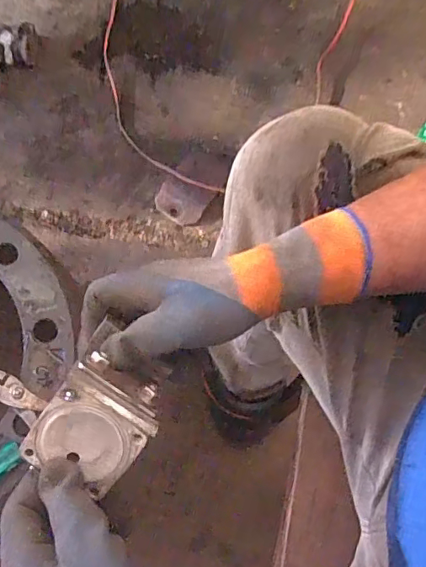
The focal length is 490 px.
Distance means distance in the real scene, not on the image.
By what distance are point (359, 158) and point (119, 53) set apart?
78.4 cm

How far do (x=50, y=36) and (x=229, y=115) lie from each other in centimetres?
36.9

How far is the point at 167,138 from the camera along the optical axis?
3.224ft

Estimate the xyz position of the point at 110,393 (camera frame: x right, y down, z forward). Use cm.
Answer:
(-6.1, 6.5, 28.0)

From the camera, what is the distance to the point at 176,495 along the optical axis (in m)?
0.717

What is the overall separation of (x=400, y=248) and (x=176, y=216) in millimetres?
587

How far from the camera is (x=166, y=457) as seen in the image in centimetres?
72.7

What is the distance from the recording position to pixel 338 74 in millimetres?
1083

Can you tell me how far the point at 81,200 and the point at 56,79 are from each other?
253mm

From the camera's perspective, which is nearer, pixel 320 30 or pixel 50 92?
pixel 50 92

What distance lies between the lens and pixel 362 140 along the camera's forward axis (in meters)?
0.409

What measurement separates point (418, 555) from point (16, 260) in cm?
45.9

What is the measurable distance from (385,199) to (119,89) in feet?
2.514

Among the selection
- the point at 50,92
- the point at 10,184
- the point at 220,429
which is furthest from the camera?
the point at 50,92

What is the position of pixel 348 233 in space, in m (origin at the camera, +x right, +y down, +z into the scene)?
(0.083, -0.027, 0.349)

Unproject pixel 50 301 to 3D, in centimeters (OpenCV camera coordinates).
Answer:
(-17.7, 2.0, 52.0)

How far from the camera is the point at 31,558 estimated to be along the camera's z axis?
0.225 meters

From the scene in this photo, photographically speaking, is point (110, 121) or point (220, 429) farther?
point (110, 121)

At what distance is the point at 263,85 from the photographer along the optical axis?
1.088m

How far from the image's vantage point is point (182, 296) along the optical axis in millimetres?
324

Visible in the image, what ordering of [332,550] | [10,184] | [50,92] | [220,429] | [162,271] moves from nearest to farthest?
[162,271] < [332,550] < [220,429] < [10,184] < [50,92]

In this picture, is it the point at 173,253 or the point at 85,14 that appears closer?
the point at 173,253

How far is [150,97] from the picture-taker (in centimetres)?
100.4
